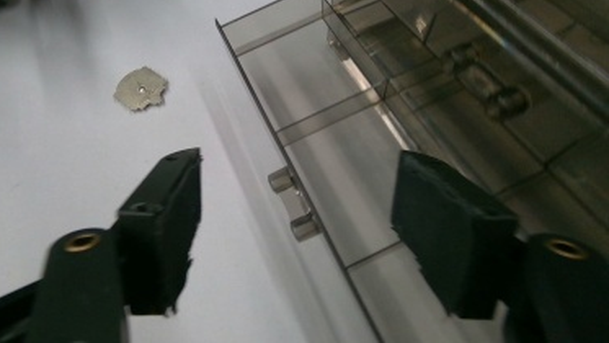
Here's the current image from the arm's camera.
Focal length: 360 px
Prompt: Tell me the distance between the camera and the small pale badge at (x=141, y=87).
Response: 0.261 m.

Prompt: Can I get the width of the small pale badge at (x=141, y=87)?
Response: 0.032 m.

